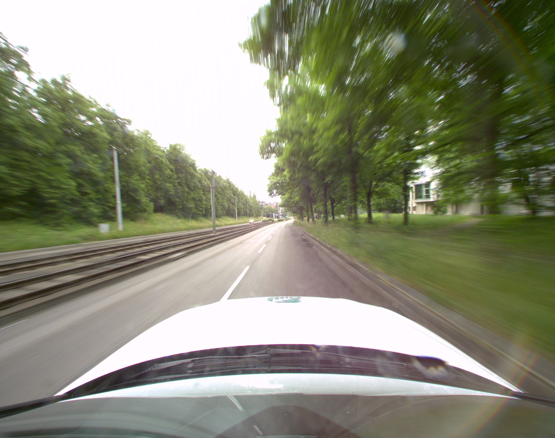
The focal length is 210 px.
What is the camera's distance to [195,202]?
165 feet

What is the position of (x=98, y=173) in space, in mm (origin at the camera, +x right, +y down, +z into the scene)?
(-21202, -5067, 24080)

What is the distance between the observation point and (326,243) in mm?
11020

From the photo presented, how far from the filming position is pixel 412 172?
1738 centimetres

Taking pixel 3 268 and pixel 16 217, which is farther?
pixel 16 217

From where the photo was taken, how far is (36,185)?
18.5 metres

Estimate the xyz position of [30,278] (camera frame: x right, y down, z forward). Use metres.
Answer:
(-6.64, 1.59, 5.50)

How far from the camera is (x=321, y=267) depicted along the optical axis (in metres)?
6.59

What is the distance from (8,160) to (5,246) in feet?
23.5

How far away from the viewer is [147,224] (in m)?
31.6

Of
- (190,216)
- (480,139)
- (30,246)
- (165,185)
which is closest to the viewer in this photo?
(480,139)

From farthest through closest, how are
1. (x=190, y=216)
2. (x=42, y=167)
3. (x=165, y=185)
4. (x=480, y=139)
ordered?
(x=190, y=216) → (x=165, y=185) → (x=42, y=167) → (x=480, y=139)

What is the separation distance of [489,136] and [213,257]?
861 cm

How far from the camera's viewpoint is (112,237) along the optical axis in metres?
22.2

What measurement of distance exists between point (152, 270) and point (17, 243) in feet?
55.0

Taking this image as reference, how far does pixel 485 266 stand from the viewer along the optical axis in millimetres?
3370

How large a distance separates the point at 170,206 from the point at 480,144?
48.4 meters

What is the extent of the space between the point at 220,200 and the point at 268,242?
60.8m

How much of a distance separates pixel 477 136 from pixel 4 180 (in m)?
27.6

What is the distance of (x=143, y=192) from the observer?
29620 mm

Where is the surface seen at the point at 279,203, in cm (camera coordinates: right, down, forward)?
(-34, -318, 4775)

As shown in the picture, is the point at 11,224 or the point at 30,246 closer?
the point at 30,246

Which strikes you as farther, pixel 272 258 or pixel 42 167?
pixel 42 167
